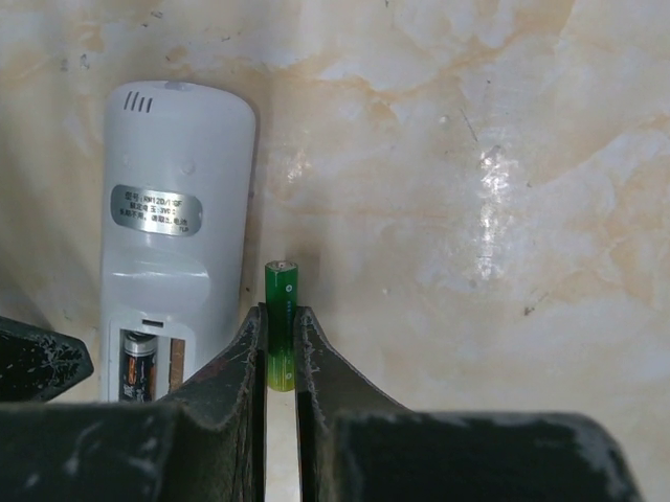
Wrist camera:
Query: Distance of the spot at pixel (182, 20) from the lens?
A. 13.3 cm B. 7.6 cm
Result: A. 13.3 cm
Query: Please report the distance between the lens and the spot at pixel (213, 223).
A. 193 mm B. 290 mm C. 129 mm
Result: C. 129 mm
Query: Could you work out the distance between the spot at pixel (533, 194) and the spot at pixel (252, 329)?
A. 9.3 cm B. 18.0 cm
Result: A. 9.3 cm
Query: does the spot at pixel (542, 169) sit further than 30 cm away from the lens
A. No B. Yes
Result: A. No
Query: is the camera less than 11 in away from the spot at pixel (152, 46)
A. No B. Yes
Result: B. Yes
